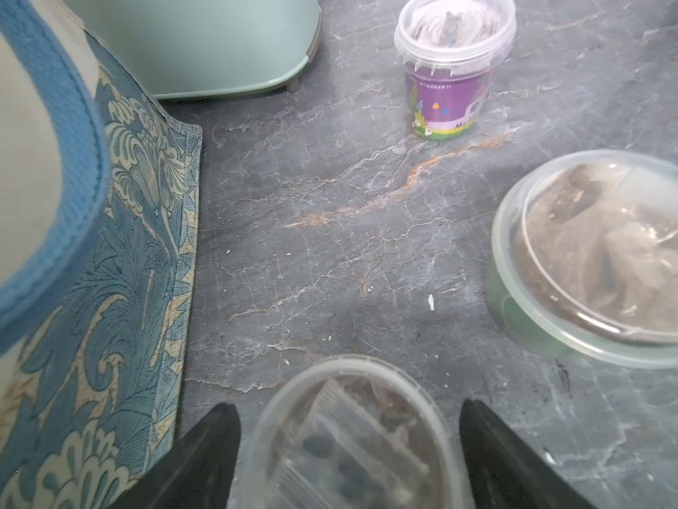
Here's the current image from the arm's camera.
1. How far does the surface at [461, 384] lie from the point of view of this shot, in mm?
Depth: 144 millimeters.
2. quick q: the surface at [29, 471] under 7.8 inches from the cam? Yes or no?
yes
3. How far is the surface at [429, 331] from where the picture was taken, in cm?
Somewhere near 15.8 centimeters.
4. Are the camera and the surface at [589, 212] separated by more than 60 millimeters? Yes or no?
yes
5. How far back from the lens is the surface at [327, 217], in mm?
Estimated at 204 millimeters.
